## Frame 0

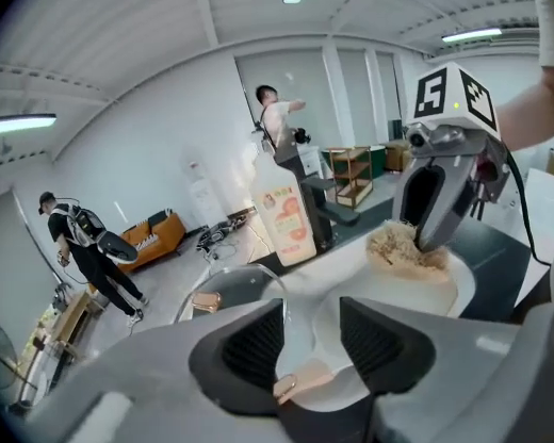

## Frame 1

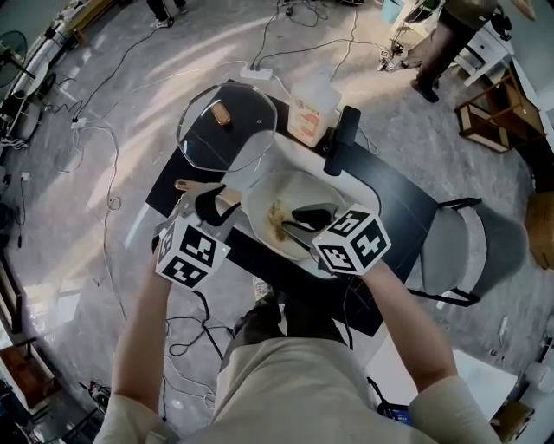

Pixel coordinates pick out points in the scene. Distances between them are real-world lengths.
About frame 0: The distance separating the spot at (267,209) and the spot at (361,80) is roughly 3.54m.
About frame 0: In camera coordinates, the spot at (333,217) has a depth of 0.32m.
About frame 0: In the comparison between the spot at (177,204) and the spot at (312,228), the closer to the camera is the spot at (312,228).
